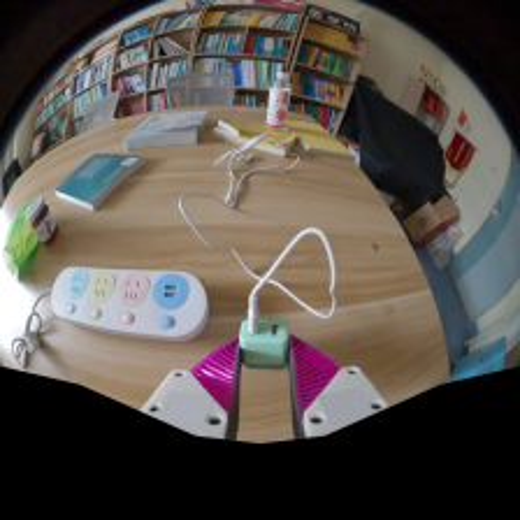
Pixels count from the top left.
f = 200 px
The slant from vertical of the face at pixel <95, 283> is 89°.
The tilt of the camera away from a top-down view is 35°.
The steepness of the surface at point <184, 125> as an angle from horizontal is 2°.
